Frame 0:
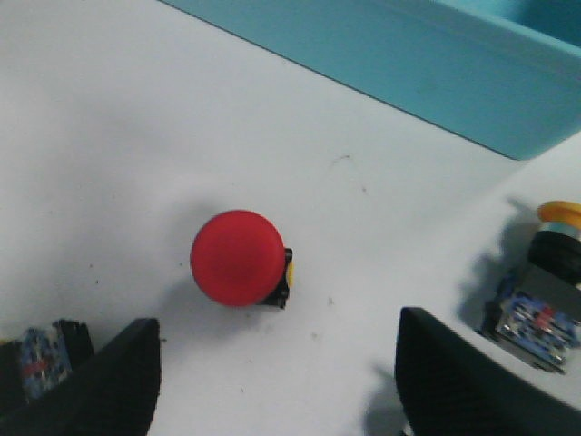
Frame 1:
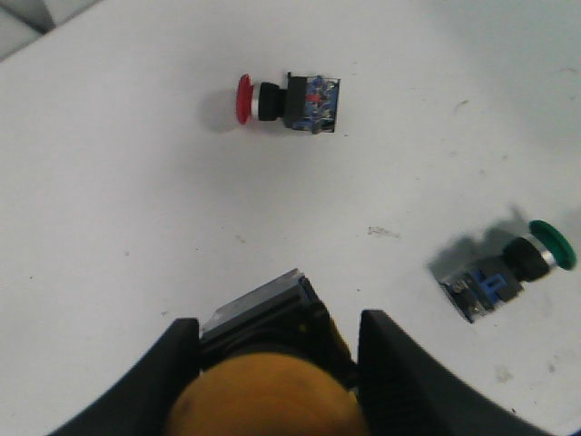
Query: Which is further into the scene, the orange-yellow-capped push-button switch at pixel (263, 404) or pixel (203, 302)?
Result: Pixel (203, 302).
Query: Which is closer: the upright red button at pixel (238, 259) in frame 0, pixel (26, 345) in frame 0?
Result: The upright red button at pixel (238, 259) in frame 0.
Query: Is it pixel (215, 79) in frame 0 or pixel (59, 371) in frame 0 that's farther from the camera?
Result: Pixel (215, 79) in frame 0.
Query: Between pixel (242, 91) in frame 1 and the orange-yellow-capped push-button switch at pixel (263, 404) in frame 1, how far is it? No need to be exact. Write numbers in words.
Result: Twenty-six centimetres.
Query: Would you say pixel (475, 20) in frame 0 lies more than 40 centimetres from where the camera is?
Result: No.
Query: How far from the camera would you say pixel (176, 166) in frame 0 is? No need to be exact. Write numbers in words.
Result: Twenty-seven centimetres.
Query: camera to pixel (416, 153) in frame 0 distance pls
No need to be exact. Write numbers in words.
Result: Twenty-seven centimetres.
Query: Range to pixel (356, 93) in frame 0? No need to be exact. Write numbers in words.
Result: Twenty-eight centimetres.
